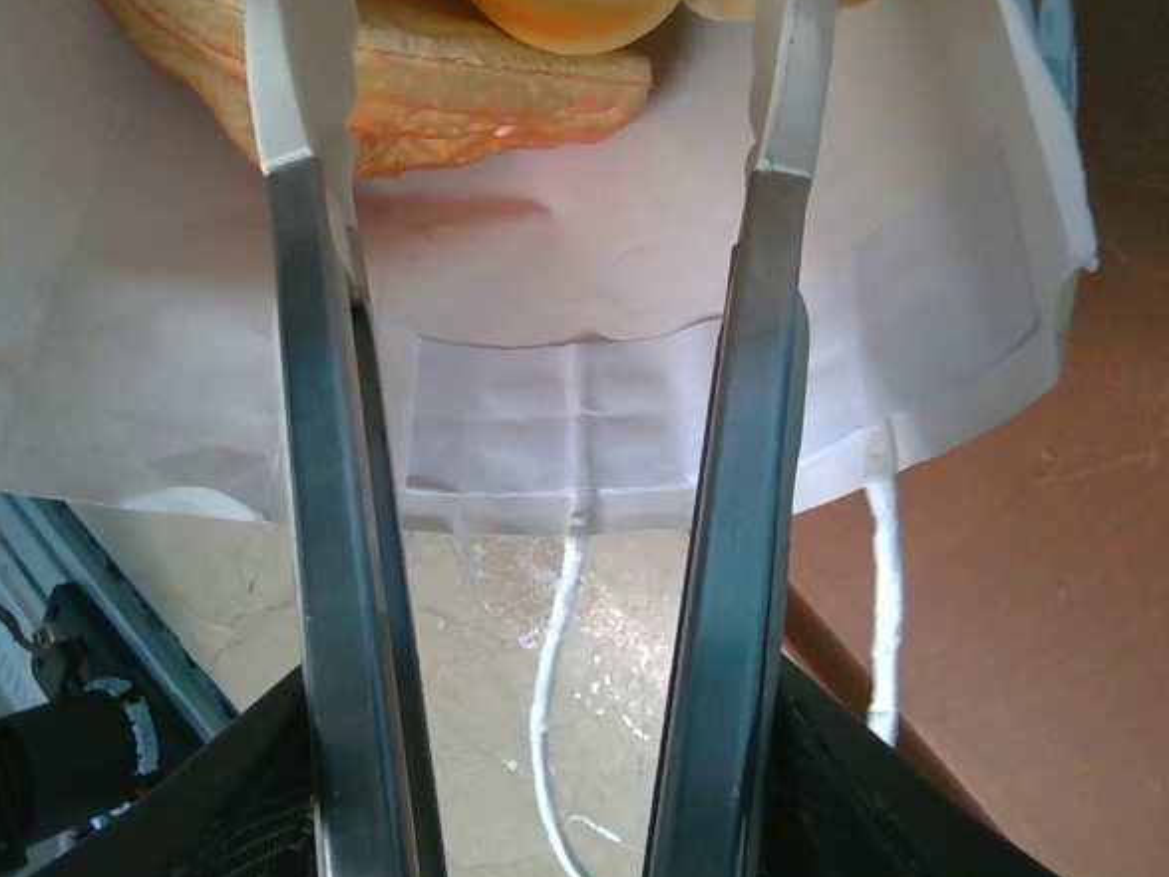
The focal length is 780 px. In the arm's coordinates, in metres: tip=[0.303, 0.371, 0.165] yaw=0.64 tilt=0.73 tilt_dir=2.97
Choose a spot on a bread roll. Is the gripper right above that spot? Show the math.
Bread roll: at (450, 92)
Where the gripper would land: (545, 686)
Offset right in the picture ≈ -0.055 m
Offset up in the picture ≈ 0.107 m
Picture right, in the arm's axes = (cos(yaw), sin(yaw)) = (cos(0.64), sin(0.64)) = (0.802, 0.597)
Picture up, in the arm's axes = (-sin(yaw), cos(yaw)) = (-0.597, 0.802)
Move = offset right × picture right + offset up × picture up = -0.055 × (0.802, 0.597) + 0.107 × (-0.597, 0.802) = (-0.108, 0.053) m
Target = tip + move = (0.303, 0.371) + (-0.108, 0.053) = (0.195, 0.424) m
Distance to move = √((-0.108)² + 0.053²) = 0.120 m
Lined up (within 0.02 m)? 0.120 ≥ 0.02, so no
